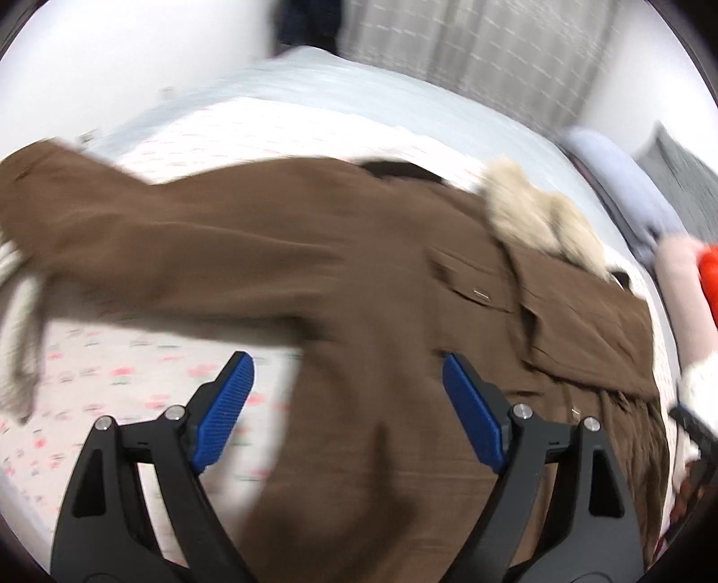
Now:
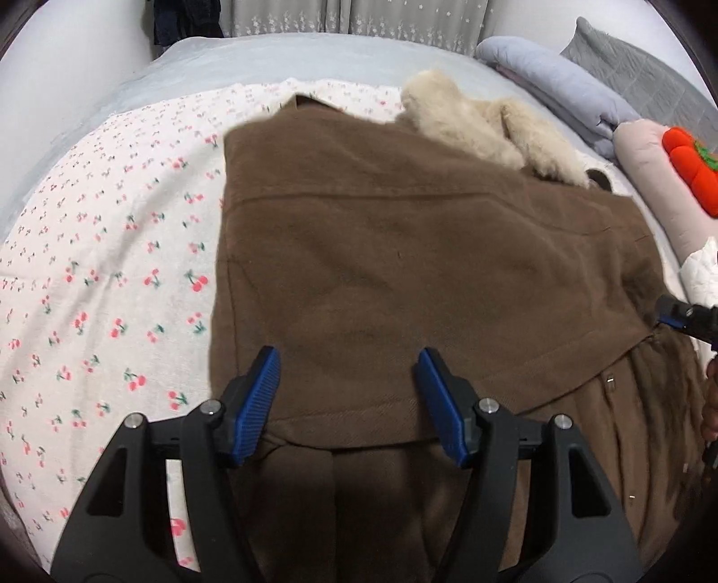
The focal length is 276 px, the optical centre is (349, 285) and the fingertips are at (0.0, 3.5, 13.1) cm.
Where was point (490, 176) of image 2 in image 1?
[525, 250]
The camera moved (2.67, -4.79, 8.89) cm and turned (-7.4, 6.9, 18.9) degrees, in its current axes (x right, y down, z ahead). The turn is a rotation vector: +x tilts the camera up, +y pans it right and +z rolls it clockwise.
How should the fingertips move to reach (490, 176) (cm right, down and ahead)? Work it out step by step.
In image 1: (525, 250)
Lens distortion: too large to triangulate
Depth by eye ≈ 17.1 cm
Right of the camera ≈ 10.4 cm
Down from the camera ≈ -8.0 cm
Offset = (right, down, depth) - fingertips = (10.4, -8.0, 17.1) - (0.0, 3.5, 13.1) = (10.4, -11.5, 4.0) cm
Between the fingers? no
